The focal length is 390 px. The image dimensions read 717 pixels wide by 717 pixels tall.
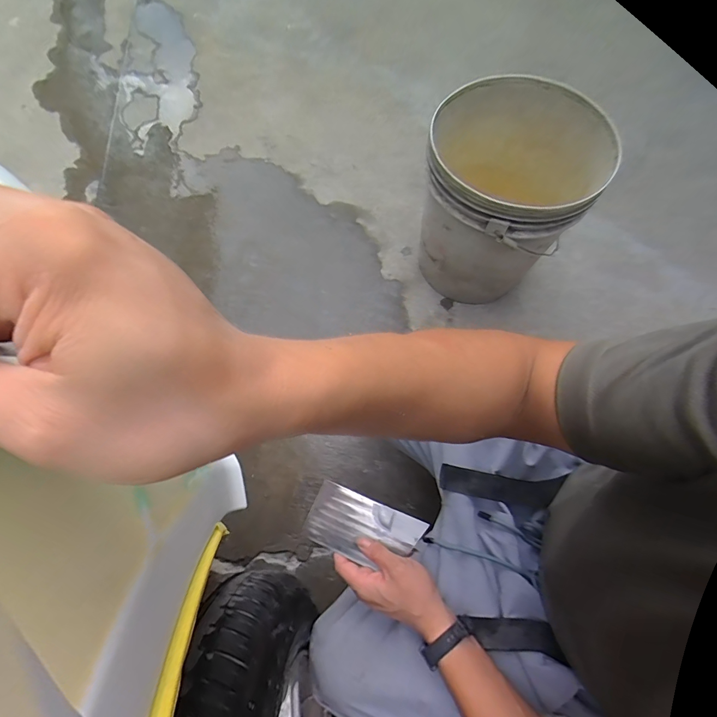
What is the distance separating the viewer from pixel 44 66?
117.6 centimetres

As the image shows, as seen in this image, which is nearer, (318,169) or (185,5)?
(318,169)

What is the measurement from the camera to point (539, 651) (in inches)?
16.86

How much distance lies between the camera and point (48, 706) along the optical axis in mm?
137

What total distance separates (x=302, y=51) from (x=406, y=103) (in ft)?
1.547

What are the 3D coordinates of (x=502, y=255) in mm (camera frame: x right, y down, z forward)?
(274, -196, 741)

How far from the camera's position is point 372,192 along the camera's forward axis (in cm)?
105.5

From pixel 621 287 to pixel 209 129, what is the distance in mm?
1184

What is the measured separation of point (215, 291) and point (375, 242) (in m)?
0.419

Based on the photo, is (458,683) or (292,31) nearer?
(458,683)

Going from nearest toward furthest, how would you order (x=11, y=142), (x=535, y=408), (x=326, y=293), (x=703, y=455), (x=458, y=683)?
1. (x=703, y=455)
2. (x=535, y=408)
3. (x=458, y=683)
4. (x=326, y=293)
5. (x=11, y=142)

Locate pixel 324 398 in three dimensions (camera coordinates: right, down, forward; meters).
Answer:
(-0.014, 0.017, 0.163)

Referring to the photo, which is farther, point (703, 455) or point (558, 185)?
point (558, 185)

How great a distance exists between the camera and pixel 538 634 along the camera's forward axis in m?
0.437

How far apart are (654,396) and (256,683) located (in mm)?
360

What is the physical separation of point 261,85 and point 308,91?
146 millimetres

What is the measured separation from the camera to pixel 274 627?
382 mm

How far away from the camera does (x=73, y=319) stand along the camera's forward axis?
10.1cm

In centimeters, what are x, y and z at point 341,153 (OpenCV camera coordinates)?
(-4.6, -56.7, 107.5)

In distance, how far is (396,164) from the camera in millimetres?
1046

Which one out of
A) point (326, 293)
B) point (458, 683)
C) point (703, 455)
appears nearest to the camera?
point (703, 455)

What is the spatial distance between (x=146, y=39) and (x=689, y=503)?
5.485ft

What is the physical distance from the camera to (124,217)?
3.388ft
